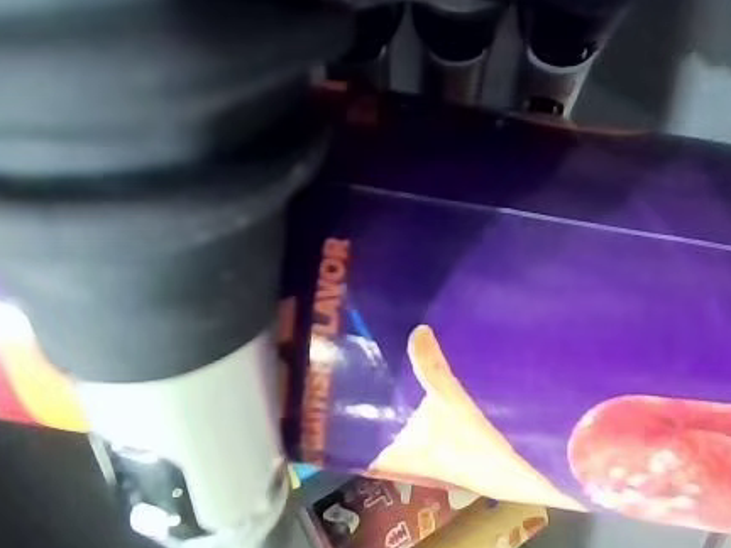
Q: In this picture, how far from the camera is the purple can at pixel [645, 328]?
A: Somewhere near 8.0 cm.
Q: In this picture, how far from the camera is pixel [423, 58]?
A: Somewhere near 11.3 cm.
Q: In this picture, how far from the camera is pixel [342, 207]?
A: Somewhere near 8.1 cm.
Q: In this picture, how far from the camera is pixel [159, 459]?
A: Somewhere near 7.1 cm.
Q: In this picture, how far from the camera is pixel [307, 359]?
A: Somewhere near 8.3 cm.
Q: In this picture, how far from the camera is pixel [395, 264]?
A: Somewhere near 8.0 cm.
